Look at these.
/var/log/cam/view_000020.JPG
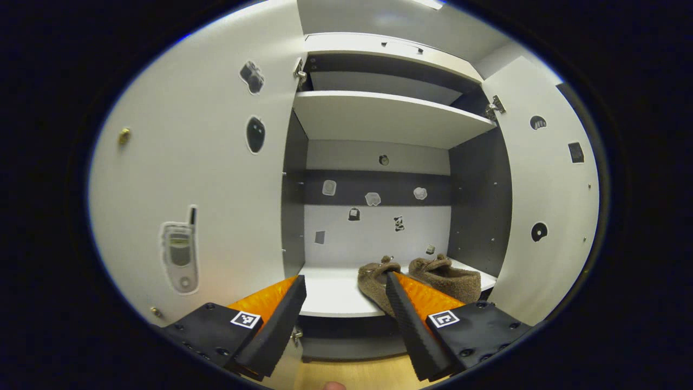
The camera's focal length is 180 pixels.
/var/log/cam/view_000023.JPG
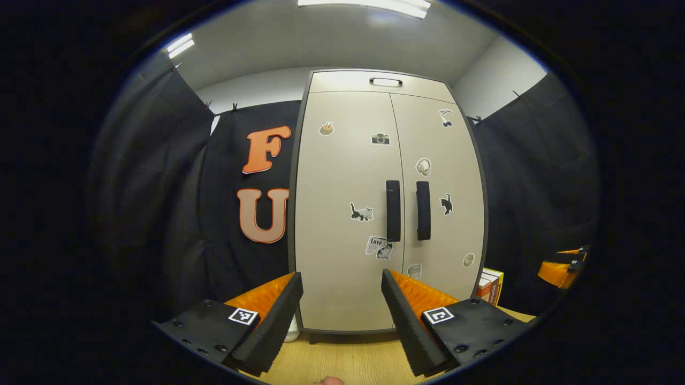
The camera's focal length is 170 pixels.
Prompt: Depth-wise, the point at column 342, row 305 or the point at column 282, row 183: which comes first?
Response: The point at column 342, row 305.

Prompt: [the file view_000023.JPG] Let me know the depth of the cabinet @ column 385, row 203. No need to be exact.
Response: 37 centimetres.

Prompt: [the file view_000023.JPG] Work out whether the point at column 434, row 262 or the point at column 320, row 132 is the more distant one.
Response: The point at column 320, row 132.

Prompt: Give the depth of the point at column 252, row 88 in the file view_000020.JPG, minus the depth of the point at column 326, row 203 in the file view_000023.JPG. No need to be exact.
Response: -26 centimetres.

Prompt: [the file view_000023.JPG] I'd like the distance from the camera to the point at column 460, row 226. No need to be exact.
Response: 36 centimetres.

